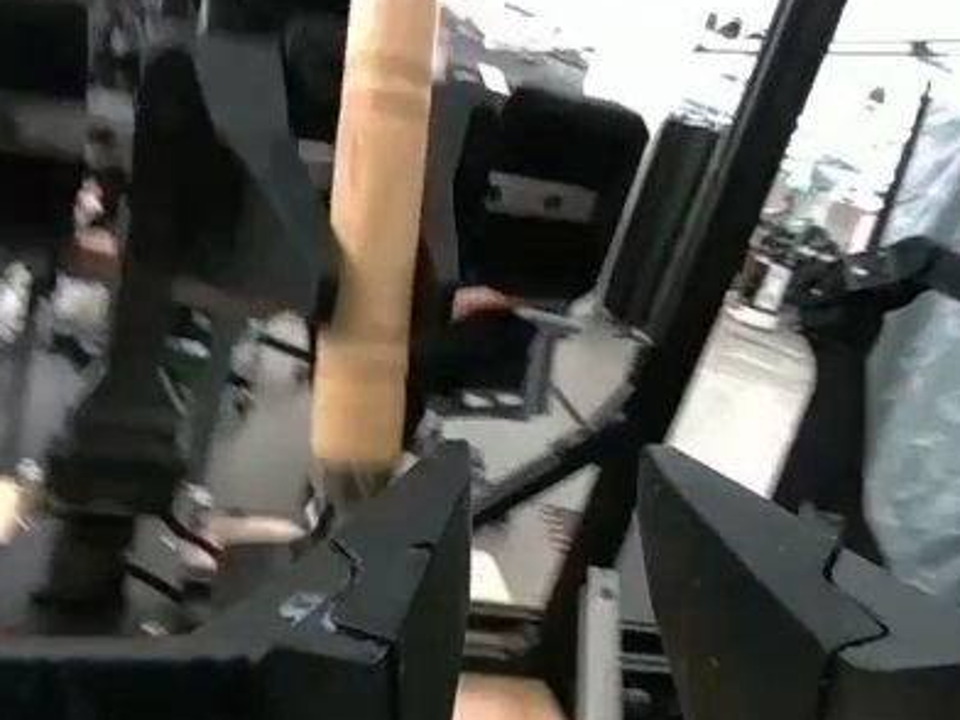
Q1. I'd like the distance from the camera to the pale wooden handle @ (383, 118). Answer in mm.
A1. roughly 151mm

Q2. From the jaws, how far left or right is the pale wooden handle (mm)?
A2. left 31mm

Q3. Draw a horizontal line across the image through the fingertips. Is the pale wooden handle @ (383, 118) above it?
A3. yes

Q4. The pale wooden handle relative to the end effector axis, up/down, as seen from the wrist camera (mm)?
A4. up 46mm

